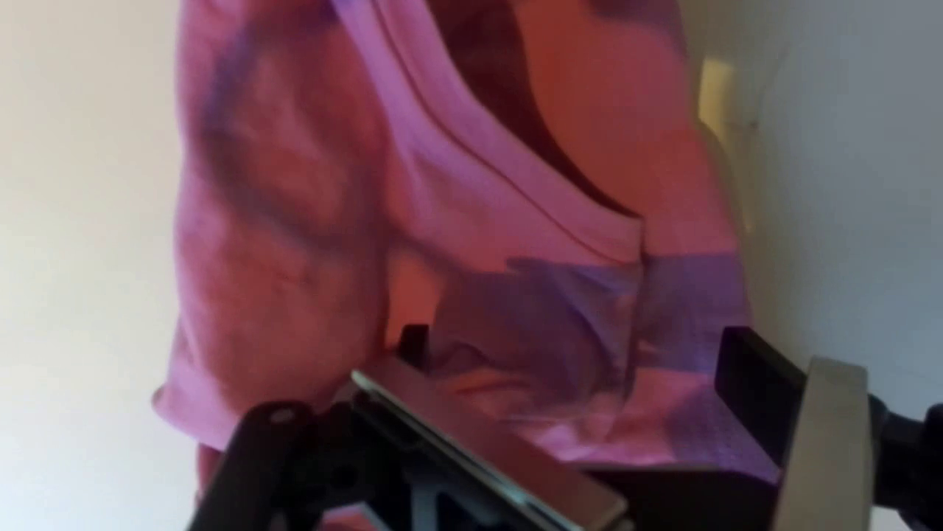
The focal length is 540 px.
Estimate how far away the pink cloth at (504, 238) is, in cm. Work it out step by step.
Actual size ≈ 15.5 cm
Opposite edges: (175, 246), (734, 234)
Size in the image = √((734 − 175)² + (246 − 234)²) = 559 px
Distance = focal length × actual size / size in the image = 540 × 15.5 / 559 = 15.0 cm
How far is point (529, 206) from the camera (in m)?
0.152
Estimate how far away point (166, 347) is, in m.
0.216
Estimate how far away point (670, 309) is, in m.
0.161
